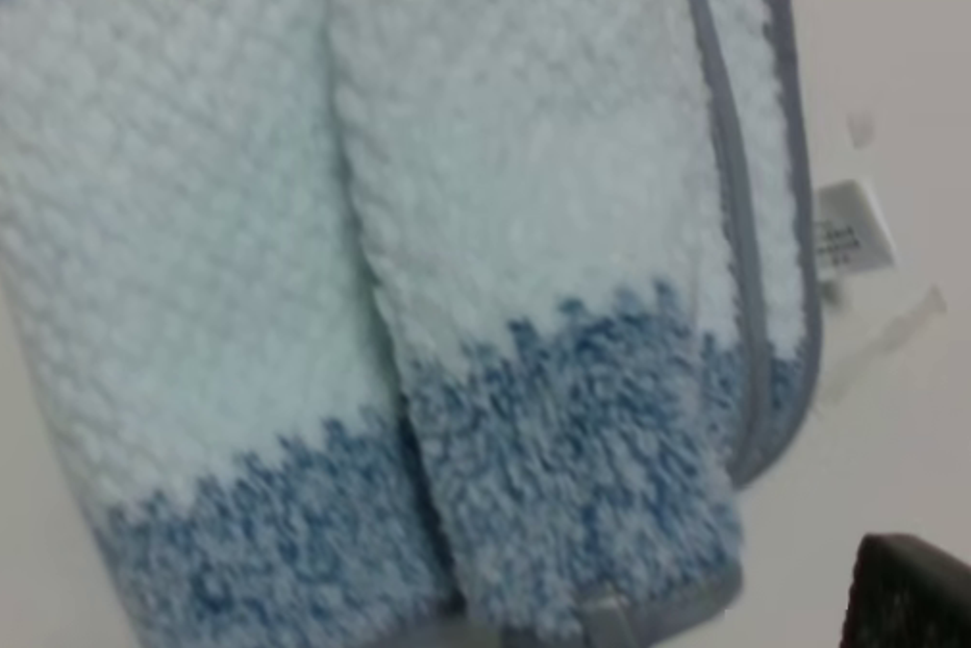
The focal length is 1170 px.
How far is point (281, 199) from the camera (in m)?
0.209
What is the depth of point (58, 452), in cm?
22.0
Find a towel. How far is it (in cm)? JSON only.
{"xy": [127, 25], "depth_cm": 19.6}
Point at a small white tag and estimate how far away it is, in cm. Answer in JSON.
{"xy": [852, 241], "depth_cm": 25.4}
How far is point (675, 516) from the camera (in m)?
0.183
